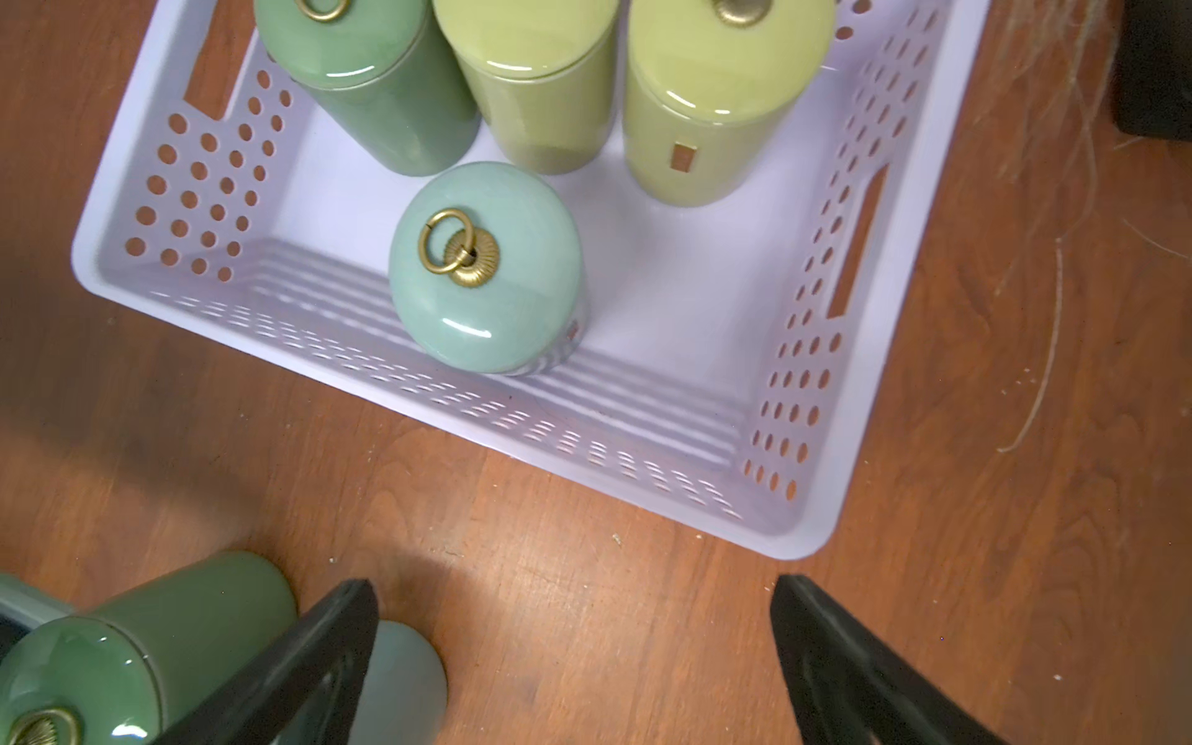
Q: In this picture, how far from the camera is the basket?
A: 23.9 cm
Q: Would you say the blue-green tea canister near column 490, row 306 is wider than 10 cm?
A: No
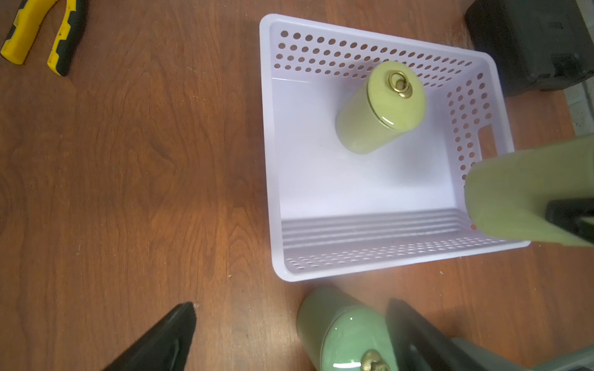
Q: In this picture, how far from the camera is the basket?
A: 30.6 cm
Q: Would you say the yellow-green tea canister is wider than 3.2 cm?
A: Yes
